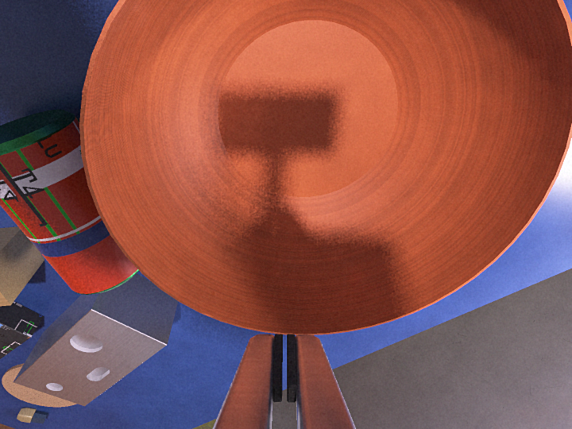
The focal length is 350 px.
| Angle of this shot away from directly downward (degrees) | 36 |
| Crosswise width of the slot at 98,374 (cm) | 1.4 |
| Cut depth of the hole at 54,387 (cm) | 0.3 |
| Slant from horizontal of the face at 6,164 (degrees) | 12 |
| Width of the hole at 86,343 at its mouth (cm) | 2.7 |
